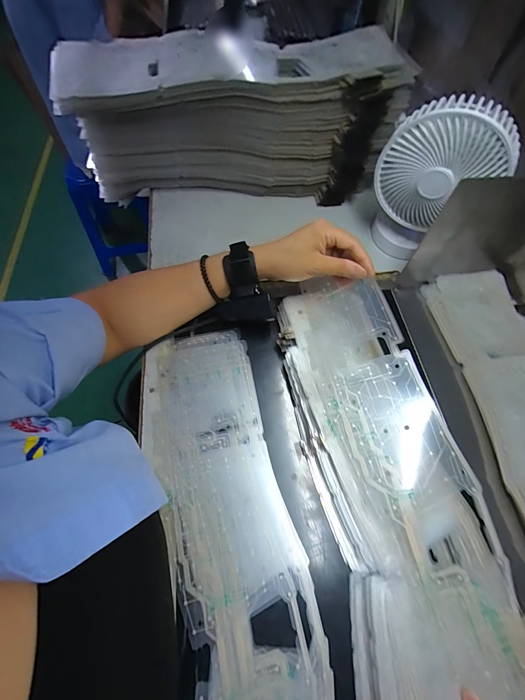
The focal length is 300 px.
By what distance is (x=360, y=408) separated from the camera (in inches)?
12.41

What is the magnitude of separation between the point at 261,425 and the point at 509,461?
276 mm

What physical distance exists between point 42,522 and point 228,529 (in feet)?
0.560

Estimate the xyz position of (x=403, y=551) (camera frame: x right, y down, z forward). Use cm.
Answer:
(12.6, 18.0, 27.0)

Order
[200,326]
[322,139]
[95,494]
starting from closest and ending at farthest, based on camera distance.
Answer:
[95,494] → [200,326] → [322,139]

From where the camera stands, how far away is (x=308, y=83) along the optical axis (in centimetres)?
39.2

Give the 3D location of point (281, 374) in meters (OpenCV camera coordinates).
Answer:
(0.024, 0.031, 0.376)

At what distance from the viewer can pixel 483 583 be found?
26.2 centimetres

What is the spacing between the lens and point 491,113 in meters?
0.307

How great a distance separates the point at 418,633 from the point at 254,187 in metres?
0.591

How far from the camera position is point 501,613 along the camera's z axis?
25.4 centimetres

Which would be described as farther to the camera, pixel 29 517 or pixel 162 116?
pixel 162 116

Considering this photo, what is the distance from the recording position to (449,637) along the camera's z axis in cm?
24.7

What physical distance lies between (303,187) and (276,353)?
0.307m

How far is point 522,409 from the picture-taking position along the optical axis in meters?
0.357

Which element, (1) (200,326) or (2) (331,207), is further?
(2) (331,207)

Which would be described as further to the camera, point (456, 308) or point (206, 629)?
point (456, 308)

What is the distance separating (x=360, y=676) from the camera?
0.256 metres

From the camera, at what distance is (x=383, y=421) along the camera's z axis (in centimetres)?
30.4

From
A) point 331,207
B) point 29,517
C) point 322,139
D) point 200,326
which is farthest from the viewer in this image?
point 331,207

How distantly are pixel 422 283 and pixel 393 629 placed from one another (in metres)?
0.405

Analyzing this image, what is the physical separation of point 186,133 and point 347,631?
62.9 cm

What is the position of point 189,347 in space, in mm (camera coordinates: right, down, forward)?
(-94, -4, 393)
